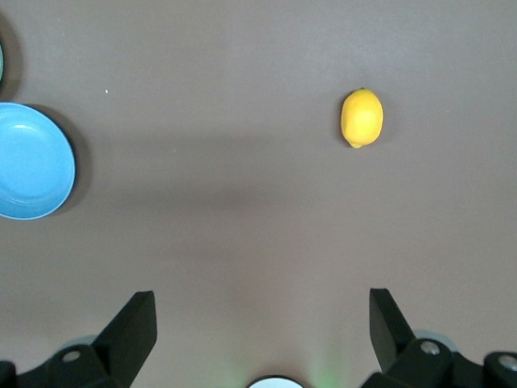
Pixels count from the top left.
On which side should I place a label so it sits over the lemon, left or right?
right
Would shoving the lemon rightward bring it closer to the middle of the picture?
no
